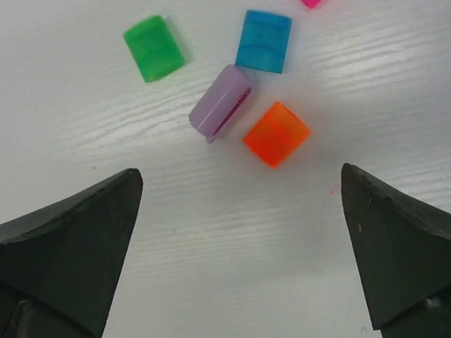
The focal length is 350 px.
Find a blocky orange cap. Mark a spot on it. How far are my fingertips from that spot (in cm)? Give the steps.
Where the fingertips would meet: at (240, 175), depth ≈ 14.9 cm
Blocky orange cap: at (280, 131), depth ≈ 19.1 cm
Forward = object depth − fingertip depth = 19.1 − 14.9 = 4.2 cm
Right of the fingertips ≈ 2.1 cm
Down from the fingertips ≈ -1.8 cm
Straight-line distance = √(forward² + right² + down²) = √(4.2² + 2.1² + (-1.8)²) = 5.0 cm
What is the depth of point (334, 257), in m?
0.209
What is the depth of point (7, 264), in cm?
6.8
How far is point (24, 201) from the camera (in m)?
0.231
